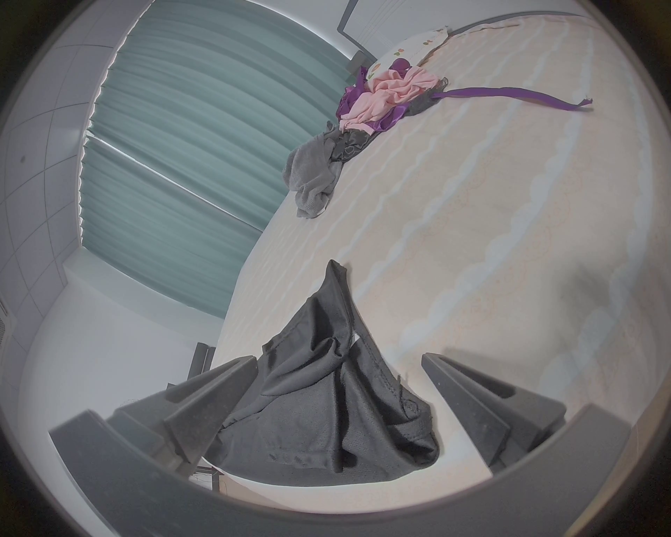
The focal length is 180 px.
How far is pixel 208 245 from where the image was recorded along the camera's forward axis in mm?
1701

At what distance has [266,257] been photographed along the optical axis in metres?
0.694

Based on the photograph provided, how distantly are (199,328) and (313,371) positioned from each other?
2.741 meters

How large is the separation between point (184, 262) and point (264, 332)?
213.0 centimetres

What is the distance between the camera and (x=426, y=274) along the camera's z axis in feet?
0.435

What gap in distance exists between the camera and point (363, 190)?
27.9 centimetres

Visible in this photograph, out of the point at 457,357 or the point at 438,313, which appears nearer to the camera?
the point at 457,357

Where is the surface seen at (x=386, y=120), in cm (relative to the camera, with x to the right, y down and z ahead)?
(11.3, -32.6, 32.0)

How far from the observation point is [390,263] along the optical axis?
0.552ft

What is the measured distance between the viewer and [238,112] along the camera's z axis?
1.040 metres

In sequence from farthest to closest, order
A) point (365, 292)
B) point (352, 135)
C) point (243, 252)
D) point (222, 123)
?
point (243, 252)
point (222, 123)
point (352, 135)
point (365, 292)

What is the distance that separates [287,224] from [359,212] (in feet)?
1.486

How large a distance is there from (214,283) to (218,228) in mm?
782

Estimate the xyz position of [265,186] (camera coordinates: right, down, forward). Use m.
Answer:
(-0.622, -0.736, 1.477)

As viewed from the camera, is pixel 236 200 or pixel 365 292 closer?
pixel 365 292

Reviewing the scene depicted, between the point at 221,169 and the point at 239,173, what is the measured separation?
16.6 centimetres

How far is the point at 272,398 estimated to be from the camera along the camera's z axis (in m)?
0.200

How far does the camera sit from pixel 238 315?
0.689 m

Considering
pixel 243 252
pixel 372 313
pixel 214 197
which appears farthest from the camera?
pixel 243 252

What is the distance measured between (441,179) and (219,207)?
6.097 ft

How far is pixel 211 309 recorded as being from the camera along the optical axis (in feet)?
7.439

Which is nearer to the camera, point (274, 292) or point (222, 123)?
point (274, 292)

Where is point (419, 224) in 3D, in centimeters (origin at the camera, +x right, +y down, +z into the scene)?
(8.0, -4.2, 15.9)
